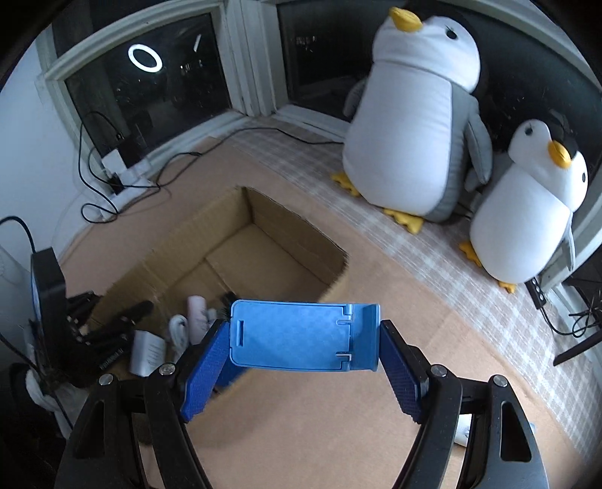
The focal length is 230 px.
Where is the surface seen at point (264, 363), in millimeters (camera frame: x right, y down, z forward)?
(-18, 49, 102)

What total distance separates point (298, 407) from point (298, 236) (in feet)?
0.552

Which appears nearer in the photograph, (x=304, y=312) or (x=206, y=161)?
(x=304, y=312)

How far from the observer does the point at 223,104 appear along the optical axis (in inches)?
19.03

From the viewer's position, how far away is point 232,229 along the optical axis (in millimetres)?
285

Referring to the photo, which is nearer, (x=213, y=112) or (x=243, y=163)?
(x=243, y=163)

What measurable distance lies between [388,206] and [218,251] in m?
0.226

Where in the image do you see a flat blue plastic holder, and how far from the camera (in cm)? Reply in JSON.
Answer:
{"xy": [297, 335], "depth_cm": 10.6}

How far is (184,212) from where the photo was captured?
0.334m

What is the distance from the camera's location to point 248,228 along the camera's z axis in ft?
0.963

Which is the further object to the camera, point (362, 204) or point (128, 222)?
point (128, 222)

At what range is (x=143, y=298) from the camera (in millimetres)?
235

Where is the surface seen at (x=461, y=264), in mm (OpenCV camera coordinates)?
(205, 3, 248)

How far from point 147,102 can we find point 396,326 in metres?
0.628

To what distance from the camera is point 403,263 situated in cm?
25.8

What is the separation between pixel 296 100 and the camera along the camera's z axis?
47.8 cm

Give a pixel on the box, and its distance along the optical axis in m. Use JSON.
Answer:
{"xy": [263, 210], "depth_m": 0.261}

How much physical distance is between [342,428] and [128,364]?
239 mm

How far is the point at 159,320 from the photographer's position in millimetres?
233
